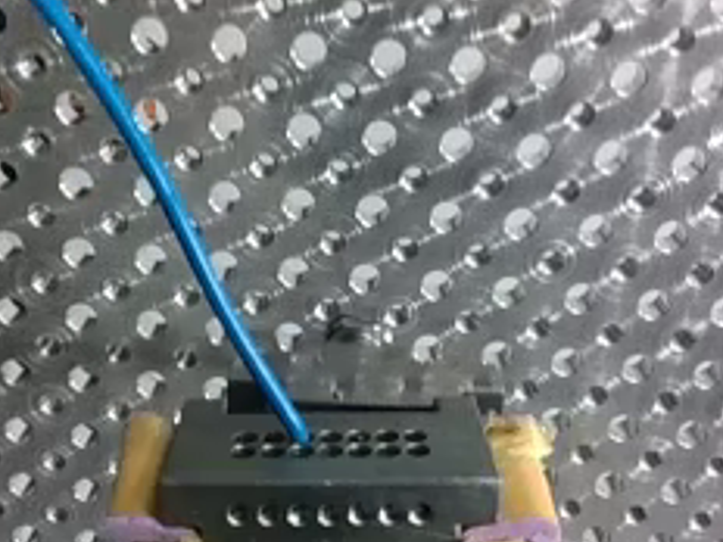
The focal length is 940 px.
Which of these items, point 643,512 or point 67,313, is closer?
point 67,313

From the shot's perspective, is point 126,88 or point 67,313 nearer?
point 126,88

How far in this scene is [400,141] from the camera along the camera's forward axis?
244 mm

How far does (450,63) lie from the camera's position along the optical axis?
0.777ft

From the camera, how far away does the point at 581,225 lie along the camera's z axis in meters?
0.254

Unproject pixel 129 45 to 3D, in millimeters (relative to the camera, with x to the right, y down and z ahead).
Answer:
(-58, -56, 235)

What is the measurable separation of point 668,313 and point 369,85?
10.4 cm

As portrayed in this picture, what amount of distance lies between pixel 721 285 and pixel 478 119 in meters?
0.082

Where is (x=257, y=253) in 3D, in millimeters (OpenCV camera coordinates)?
(-29, -5, 256)

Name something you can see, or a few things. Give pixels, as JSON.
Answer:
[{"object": "blue cable", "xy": [151, 179]}, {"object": "dark connector block", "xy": [328, 493]}]

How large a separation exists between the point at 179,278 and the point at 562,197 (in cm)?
10.6

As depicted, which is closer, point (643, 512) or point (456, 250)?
point (456, 250)

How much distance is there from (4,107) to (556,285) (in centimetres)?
15.4

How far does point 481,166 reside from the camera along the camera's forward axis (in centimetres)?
24.7

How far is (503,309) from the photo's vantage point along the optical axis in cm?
26.3

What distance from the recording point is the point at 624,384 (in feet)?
0.892

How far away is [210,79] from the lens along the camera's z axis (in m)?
0.238

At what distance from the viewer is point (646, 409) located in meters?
0.275
